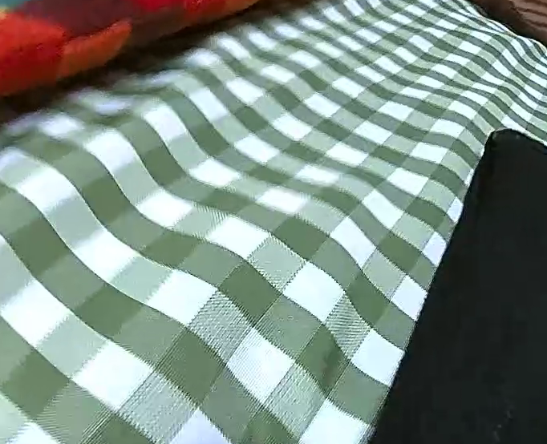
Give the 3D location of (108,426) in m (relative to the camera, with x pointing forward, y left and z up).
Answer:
(0.110, 0.042, -0.049)

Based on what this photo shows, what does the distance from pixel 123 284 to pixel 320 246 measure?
0.068 metres

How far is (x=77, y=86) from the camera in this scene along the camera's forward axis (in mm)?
222

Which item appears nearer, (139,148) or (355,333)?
(355,333)

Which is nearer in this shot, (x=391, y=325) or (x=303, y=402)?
(x=303, y=402)

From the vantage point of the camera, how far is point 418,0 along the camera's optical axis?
1.328 feet

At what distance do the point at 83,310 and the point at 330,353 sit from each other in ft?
0.245

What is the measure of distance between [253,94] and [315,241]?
4.24 inches

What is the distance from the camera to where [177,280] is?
14.9cm

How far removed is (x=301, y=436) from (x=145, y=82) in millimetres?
182

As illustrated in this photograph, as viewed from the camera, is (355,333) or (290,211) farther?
(290,211)

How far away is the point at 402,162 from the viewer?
0.224m

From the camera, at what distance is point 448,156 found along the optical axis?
0.765 feet

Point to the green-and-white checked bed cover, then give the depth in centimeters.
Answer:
(95, 290), 14.0 centimeters

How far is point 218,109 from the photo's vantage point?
0.230 meters

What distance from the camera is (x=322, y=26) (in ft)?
1.080

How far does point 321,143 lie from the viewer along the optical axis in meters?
0.228

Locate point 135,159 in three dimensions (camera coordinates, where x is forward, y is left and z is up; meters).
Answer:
(0.188, 0.053, 0.026)
